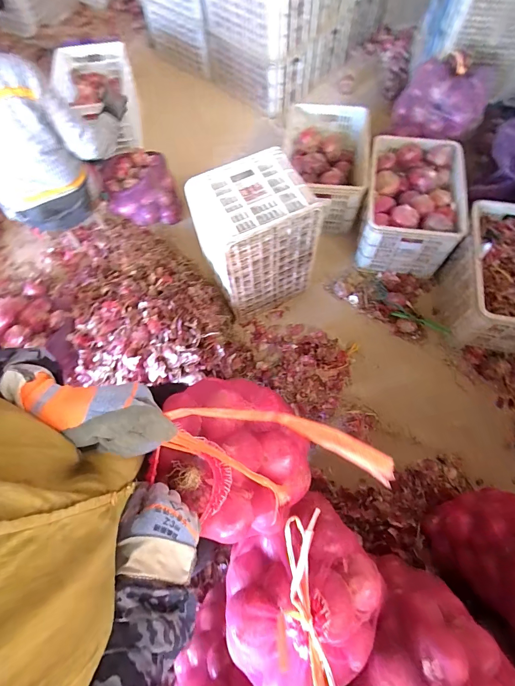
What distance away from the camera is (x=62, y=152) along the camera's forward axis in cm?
121.2

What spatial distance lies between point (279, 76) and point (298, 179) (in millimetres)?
1075

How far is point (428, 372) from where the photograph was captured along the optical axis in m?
1.360

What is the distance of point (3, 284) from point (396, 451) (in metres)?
1.918

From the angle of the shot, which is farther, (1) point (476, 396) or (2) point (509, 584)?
(1) point (476, 396)

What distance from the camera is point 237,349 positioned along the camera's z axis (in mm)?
1384

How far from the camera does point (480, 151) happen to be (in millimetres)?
1784

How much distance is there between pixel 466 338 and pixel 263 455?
1.076 meters

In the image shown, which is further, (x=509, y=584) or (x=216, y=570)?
(x=216, y=570)

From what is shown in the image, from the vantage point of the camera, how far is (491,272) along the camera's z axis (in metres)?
1.222

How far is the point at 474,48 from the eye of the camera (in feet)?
4.787

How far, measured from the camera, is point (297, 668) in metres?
0.485

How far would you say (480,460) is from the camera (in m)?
1.243

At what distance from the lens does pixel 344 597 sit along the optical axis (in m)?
0.519

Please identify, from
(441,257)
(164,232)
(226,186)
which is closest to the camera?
(226,186)

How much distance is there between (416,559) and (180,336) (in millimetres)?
1062

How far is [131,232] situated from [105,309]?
0.656 m

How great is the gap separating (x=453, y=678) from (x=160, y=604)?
1.723 feet

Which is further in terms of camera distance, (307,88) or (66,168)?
(307,88)

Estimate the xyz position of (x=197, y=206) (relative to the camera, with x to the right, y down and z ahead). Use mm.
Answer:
(-201, -459, 1103)

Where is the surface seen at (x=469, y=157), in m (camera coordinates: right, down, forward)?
(1.175, -1.028, 1.822)

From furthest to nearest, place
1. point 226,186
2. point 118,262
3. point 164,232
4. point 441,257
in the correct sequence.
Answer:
point 164,232, point 118,262, point 441,257, point 226,186

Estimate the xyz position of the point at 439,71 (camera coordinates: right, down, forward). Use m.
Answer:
(0.733, -1.093, 1.324)
